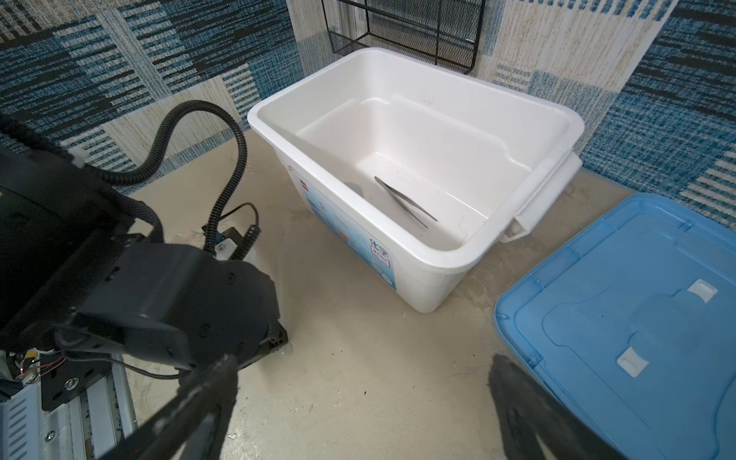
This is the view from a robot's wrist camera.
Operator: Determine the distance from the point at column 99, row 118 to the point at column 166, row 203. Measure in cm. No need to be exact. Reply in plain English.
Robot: Estimated: 21 cm.
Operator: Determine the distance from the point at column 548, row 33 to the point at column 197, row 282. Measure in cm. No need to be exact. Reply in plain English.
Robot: Estimated: 58 cm.
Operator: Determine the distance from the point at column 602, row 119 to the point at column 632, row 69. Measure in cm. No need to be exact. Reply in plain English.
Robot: Estimated: 7 cm.
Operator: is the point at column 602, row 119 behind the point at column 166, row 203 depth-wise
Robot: nope
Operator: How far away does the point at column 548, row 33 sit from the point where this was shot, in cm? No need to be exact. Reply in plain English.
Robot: Looks like 42 cm.
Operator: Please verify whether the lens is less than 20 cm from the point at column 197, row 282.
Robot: yep
